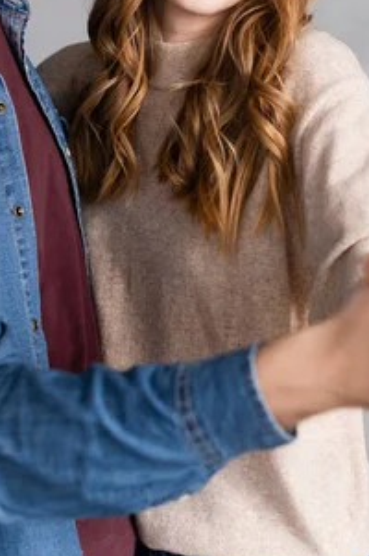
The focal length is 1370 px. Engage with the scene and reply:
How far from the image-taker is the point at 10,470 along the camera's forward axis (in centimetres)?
94

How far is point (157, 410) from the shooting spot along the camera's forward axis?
35.9 inches

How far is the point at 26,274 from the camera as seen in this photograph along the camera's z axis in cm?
122

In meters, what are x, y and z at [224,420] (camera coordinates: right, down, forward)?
(0.03, 0.09, 0.91)

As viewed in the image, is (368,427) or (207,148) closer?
(207,148)

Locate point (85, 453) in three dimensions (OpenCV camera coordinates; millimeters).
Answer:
(-66, 117, 924)

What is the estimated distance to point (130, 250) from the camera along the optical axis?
1.45m

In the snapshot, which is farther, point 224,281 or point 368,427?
point 368,427

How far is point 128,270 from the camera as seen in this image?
1448 millimetres

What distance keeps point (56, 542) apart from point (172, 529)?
26 centimetres

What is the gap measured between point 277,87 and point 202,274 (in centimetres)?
21

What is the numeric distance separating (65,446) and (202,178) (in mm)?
525

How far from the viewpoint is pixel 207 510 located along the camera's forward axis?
1.43m

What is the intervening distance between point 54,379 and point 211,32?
658mm

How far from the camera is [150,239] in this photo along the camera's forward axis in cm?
144

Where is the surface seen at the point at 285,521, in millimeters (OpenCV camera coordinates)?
(104, 251, 1426)

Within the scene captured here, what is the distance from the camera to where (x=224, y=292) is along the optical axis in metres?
1.40

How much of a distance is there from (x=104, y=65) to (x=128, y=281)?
10.2 inches

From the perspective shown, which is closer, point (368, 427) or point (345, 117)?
point (345, 117)

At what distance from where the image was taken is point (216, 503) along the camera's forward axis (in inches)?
56.3

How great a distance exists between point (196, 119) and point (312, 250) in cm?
23
